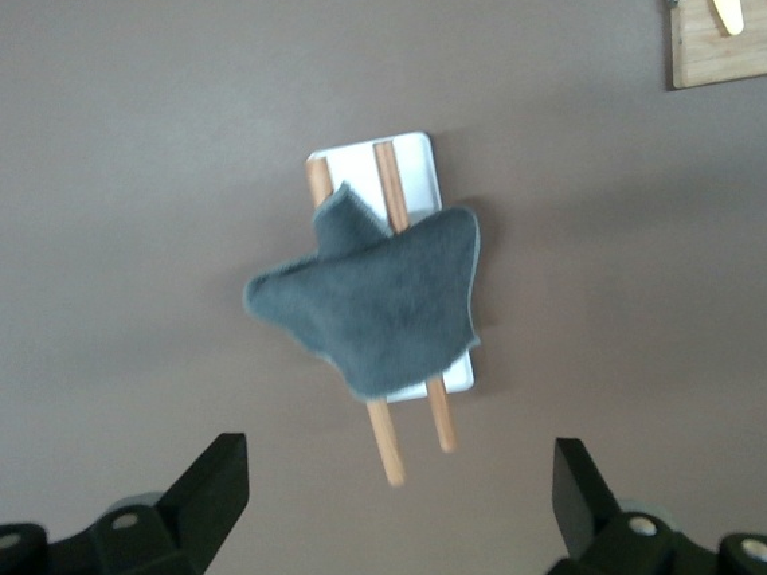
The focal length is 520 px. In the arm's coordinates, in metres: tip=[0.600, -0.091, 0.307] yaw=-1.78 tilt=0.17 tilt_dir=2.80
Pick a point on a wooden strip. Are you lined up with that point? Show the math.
Wooden strip: at (320, 184)
Where the gripper would land: (424, 287)
Error right in the picture ≈ -0.063 m
Error up in the picture ≈ 0.074 m
Picture right, in the arm's axes = (cos(yaw), sin(yaw)) = (cos(-1.78), sin(-1.78)) = (-0.208, -0.978)
Picture up, in the arm's axes = (-sin(yaw), cos(yaw)) = (0.978, -0.208)
Move = error right * picture right + error up * picture up = -0.063 * (-0.208, -0.978) + 0.074 * (0.978, -0.208) = (0.085, 0.046) m
Target = tip + move = (0.600, -0.091) + (0.085, 0.046) = (0.685, -0.045) m
Distance to move = sqrt(0.085^2 + 0.046^2) = 0.097 m
Lined up (within 0.02 m)? 0.097 >= 0.02, so no
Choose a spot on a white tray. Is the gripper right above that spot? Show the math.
White tray: at (351, 163)
Where the gripper would land: (424, 287)
Error right in the picture ≈ -0.063 m
Error up in the picture ≈ 0.081 m
Picture right, in the arm's axes = (cos(yaw), sin(yaw)) = (cos(-1.78), sin(-1.78)) = (-0.208, -0.978)
Picture up, in the arm's axes = (-sin(yaw), cos(yaw)) = (0.978, -0.208)
Move = error right * picture right + error up * picture up = -0.063 * (-0.208, -0.978) + 0.081 * (0.978, -0.208) = (0.092, 0.045) m
Target = tip + move = (0.600, -0.091) + (0.092, 0.045) = (0.692, -0.046) m
Distance to move = sqrt(0.092^2 + 0.045^2) = 0.102 m
Lined up (within 0.02 m)? 0.102 >= 0.02, so no
